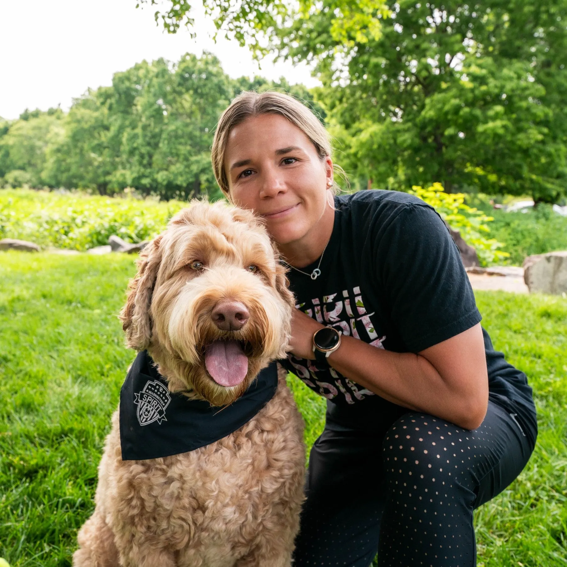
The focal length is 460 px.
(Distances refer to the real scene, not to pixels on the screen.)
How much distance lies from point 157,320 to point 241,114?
0.95 m

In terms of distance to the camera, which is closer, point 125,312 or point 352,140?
point 125,312

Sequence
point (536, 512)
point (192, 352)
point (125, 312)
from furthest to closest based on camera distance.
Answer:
point (536, 512)
point (125, 312)
point (192, 352)

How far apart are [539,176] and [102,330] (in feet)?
54.9

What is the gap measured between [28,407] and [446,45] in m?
15.5

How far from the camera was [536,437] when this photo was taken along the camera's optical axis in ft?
6.83

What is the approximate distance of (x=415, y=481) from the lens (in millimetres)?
1565

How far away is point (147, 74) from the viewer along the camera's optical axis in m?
37.7

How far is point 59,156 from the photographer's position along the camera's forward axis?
4597 cm

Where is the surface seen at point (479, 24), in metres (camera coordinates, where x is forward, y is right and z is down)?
(14.77, 6.26, -8.27)

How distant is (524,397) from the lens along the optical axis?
210 centimetres

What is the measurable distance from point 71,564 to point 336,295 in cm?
173

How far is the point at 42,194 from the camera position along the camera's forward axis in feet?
71.8

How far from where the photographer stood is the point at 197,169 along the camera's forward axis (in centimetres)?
3203

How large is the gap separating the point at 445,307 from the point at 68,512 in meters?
2.07

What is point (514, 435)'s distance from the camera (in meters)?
1.89

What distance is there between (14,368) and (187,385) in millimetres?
2775

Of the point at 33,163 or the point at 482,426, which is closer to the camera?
the point at 482,426

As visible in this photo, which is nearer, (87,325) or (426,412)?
(426,412)

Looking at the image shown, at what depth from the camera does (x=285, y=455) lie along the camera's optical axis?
6.17 ft

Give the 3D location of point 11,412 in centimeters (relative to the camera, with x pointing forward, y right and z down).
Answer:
(311, -183, 87)

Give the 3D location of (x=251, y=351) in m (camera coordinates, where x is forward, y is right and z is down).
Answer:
(1.68, -0.11, 0.25)

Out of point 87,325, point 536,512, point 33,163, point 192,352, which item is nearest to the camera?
point 192,352
